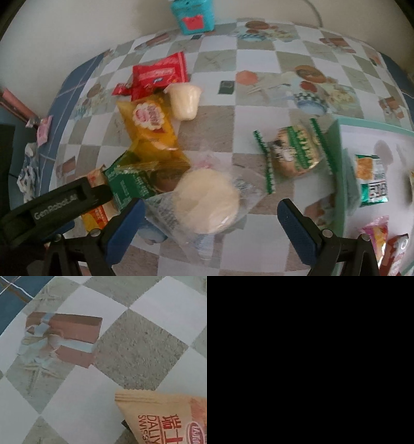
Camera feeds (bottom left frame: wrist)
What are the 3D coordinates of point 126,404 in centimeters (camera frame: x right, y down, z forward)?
(1.3, 2.6, 11.0)

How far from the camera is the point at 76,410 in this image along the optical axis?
145mm

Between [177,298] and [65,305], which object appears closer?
[177,298]

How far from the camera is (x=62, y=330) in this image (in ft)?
0.59

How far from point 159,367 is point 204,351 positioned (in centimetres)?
4.1

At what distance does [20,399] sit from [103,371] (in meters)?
0.08

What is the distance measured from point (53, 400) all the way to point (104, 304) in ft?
0.32

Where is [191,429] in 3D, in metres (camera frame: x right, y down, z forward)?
(0.046, 0.037, 0.088)

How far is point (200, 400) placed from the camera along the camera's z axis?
107 millimetres

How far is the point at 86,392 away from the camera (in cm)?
14.9

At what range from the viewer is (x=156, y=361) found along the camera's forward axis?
0.14 metres

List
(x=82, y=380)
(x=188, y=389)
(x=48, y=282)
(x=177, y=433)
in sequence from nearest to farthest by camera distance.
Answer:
(x=177, y=433) → (x=188, y=389) → (x=82, y=380) → (x=48, y=282)

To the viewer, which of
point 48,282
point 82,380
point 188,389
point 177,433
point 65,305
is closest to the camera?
point 177,433

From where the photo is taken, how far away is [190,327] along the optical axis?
0.15 meters

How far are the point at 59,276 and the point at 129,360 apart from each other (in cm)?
14.8

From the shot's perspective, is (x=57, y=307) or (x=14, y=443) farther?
(x=57, y=307)

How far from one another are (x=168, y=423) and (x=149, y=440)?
0.046 ft

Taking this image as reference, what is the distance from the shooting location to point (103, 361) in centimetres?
15.6

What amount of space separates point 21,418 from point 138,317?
0.14 meters

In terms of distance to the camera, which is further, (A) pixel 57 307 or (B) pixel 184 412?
(A) pixel 57 307

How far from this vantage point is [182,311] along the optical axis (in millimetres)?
158

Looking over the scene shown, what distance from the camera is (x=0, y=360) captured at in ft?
0.62

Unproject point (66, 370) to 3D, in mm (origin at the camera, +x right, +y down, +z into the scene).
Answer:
(-32, 8, 161)
